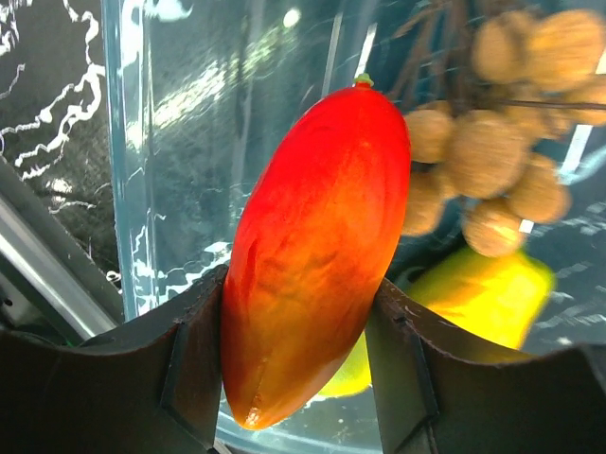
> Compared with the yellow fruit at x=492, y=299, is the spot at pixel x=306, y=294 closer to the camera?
yep
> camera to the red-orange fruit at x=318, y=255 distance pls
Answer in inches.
about 4.0 in
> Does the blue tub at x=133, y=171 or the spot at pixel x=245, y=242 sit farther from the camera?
the blue tub at x=133, y=171
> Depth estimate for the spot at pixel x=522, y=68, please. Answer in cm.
about 14.8 cm
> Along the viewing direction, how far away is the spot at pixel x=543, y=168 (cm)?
about 15.2 cm
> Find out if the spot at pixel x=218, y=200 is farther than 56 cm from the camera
nope
